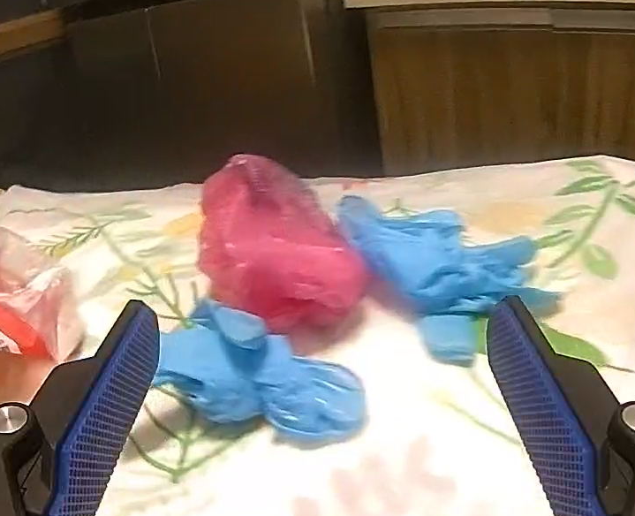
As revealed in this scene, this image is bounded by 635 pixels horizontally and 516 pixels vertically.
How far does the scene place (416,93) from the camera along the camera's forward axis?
0.880 m

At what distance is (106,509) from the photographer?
199 mm

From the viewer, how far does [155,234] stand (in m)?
0.410

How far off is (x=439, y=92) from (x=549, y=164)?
43.2 centimetres

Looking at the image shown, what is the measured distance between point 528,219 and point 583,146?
0.477 meters

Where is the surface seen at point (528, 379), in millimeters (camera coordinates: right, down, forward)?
(40, 24, 97)

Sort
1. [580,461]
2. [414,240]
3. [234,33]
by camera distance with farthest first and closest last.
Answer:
[234,33], [414,240], [580,461]

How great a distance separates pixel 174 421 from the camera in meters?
0.241

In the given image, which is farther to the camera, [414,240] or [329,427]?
[414,240]

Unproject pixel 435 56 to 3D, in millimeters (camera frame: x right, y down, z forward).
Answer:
(193, -321, 826)

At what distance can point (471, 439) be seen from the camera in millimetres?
207

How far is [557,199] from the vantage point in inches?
15.95

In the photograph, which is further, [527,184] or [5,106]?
[5,106]

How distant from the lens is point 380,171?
3.309 feet

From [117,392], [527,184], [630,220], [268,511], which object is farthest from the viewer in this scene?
[527,184]

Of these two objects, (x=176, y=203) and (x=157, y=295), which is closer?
(x=157, y=295)

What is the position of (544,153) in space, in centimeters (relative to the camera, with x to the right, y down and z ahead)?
(36.3, -15.8, 80.7)

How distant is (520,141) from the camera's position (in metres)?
0.821

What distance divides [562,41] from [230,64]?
0.548 meters

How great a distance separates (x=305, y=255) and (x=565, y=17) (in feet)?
2.169

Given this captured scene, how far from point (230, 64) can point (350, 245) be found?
0.719 metres

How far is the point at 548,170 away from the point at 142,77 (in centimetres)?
85.8

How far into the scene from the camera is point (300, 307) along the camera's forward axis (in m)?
0.260
